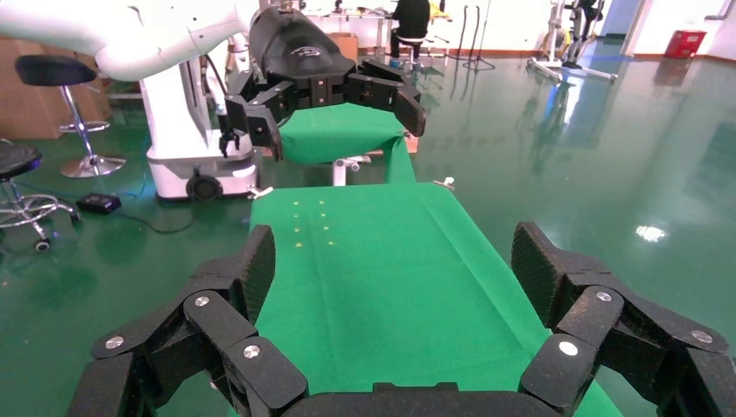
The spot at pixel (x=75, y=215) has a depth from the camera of 1.83 m.
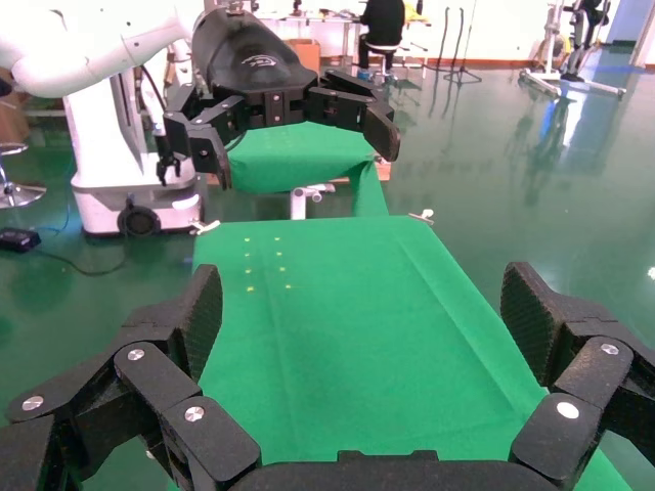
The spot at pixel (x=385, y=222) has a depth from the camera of 1.08 m.
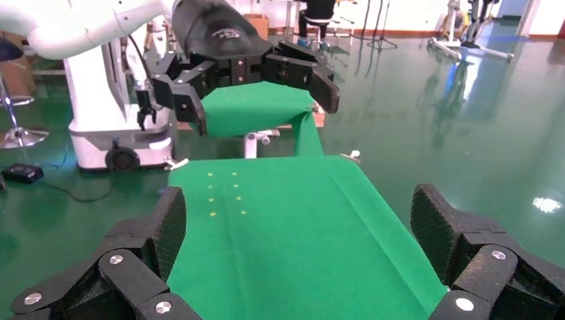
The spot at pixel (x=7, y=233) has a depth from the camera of 1.55 m.
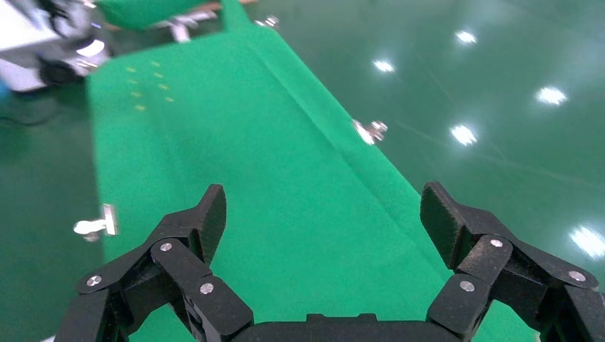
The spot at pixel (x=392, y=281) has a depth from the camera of 0.50 m.
